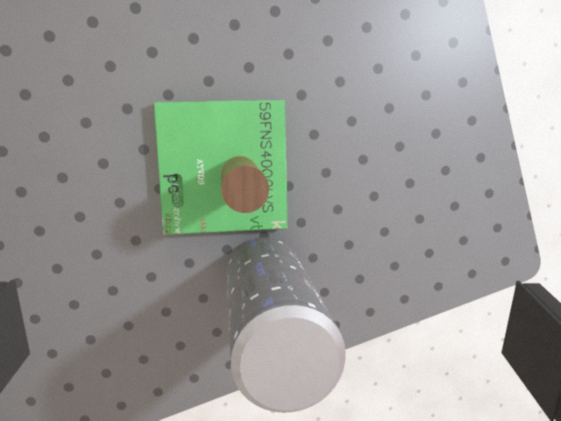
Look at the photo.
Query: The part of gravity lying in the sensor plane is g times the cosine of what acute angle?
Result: 77°
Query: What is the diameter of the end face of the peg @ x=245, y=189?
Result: 2.5 cm
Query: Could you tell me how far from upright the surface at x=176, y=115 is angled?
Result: 90°
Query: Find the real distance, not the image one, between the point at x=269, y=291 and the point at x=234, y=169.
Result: 6.5 cm
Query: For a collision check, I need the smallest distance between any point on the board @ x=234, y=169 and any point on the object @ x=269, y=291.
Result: 0.7 cm
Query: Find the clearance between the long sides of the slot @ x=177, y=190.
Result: 0.8 cm
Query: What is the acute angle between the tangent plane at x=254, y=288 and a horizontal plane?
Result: 90°
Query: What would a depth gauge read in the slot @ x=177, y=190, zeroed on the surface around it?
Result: 0.5 cm
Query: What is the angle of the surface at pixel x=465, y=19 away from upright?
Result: 90°
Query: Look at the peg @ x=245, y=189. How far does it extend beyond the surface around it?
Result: 7.0 cm
